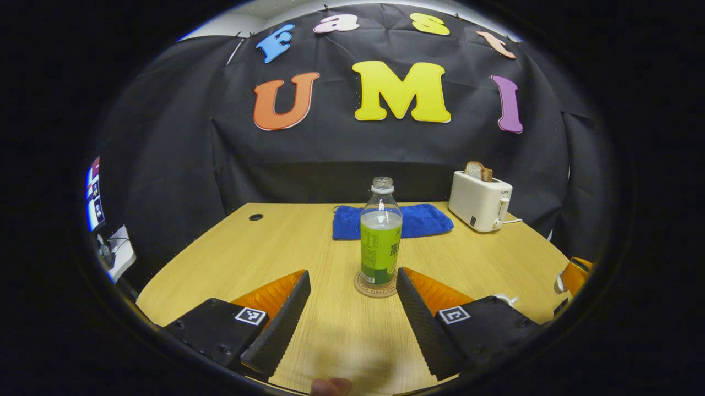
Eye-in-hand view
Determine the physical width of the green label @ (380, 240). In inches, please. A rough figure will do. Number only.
2
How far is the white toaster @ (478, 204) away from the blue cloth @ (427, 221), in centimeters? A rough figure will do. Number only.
16
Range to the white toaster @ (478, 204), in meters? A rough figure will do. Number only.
0.40
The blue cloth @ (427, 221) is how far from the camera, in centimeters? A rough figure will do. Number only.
45
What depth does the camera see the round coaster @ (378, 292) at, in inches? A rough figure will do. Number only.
10
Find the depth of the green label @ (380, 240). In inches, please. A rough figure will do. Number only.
8
